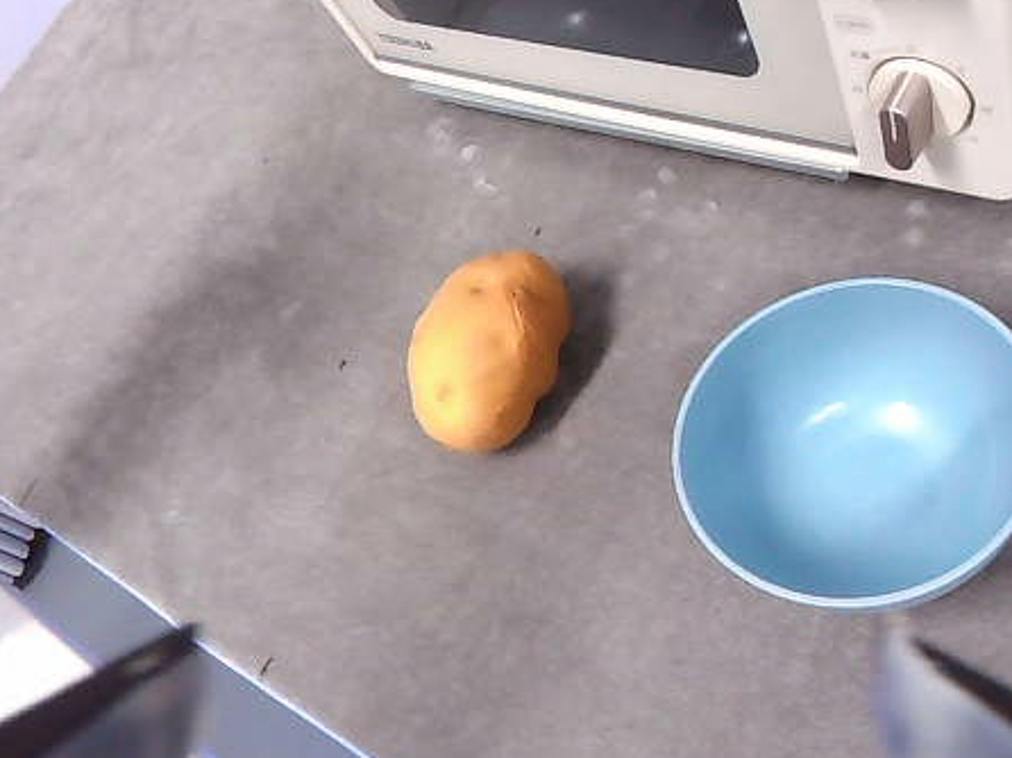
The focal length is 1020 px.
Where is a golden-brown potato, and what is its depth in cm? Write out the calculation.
Pixel: (491, 350)
Endpoints: (433, 437), (543, 256)
Size in pixels = √((543 − 433)² + (437 − 256)²) = 212 px
Real size ≈ 9.4 cm
Depth = focal length × real size / size in pixels = 1020 × 9.4 / 212 = 45.2 cm
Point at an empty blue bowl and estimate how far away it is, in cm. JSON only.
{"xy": [863, 441], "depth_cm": 39.4}
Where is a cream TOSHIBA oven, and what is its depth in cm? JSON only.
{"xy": [774, 14], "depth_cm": 36.5}
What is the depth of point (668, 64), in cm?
43.0
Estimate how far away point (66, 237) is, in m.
0.70
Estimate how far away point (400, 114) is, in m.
0.61
